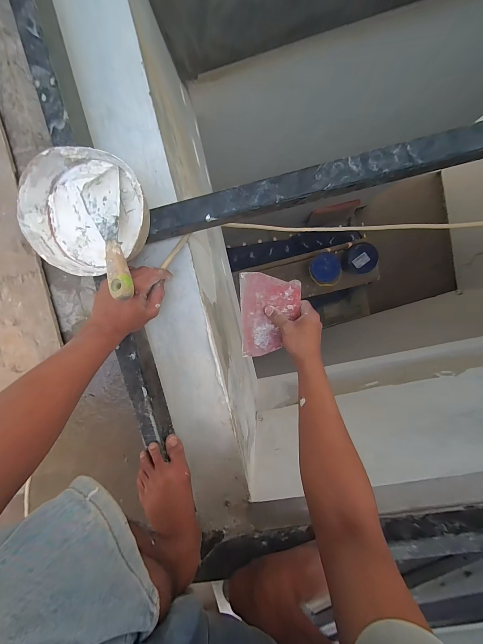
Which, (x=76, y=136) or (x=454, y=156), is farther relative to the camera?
(x=76, y=136)

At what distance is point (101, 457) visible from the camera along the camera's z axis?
2.300 ft

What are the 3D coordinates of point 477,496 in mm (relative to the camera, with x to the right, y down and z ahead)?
(462, 341, 516)

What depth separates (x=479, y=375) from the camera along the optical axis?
0.808 m

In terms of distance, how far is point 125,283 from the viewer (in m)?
0.358

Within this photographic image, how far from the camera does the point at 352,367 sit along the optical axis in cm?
133.1

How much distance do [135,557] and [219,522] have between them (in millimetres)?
411

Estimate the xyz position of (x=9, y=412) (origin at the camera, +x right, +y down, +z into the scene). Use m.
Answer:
(-0.229, 0.090, 0.260)

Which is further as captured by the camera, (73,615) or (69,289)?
(69,289)

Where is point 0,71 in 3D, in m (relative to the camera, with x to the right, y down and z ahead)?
(-0.539, -0.560, 0.591)

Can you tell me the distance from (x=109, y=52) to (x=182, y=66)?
52.5cm

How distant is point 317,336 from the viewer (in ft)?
1.626

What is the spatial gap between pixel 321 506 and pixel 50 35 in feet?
2.590

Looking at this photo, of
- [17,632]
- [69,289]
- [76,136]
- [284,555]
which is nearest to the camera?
[17,632]

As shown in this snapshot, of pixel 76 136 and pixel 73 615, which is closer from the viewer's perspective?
pixel 73 615

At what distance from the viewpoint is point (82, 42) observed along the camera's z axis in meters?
0.463

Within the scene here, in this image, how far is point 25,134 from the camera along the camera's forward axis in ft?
2.018

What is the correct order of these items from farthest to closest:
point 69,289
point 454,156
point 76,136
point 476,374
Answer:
point 476,374
point 69,289
point 76,136
point 454,156

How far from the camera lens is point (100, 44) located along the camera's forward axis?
0.462m

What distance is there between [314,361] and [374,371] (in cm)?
82.7

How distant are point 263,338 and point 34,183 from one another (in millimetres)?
452

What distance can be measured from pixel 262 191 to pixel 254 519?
2.077ft

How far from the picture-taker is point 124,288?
357 millimetres
